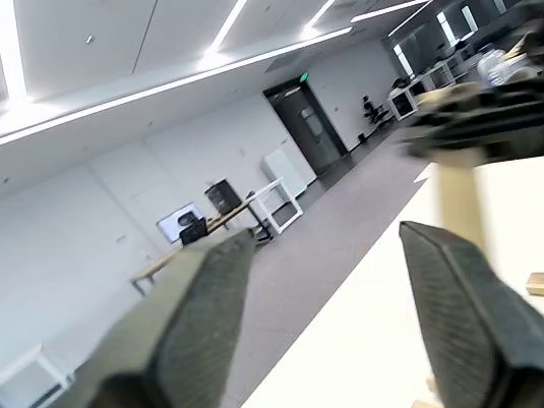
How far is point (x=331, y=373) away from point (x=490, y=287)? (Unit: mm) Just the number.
362
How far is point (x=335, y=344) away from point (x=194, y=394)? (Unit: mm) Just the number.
391
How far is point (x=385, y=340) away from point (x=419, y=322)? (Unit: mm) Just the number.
327
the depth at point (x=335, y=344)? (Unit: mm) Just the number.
409
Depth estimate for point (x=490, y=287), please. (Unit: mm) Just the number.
56
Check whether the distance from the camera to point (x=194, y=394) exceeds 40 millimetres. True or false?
true
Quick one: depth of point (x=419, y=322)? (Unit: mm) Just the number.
81
